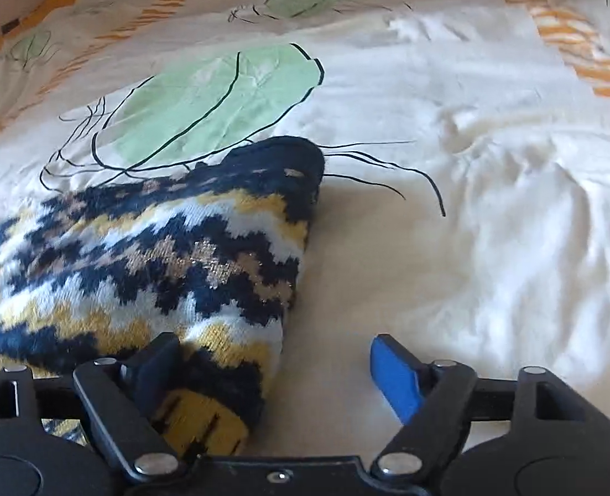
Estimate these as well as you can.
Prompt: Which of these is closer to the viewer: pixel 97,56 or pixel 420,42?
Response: pixel 420,42

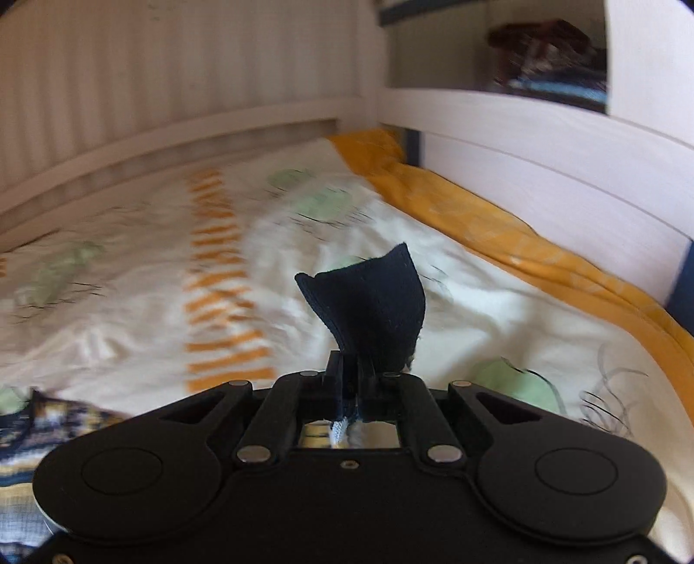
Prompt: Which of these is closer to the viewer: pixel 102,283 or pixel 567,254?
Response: pixel 567,254

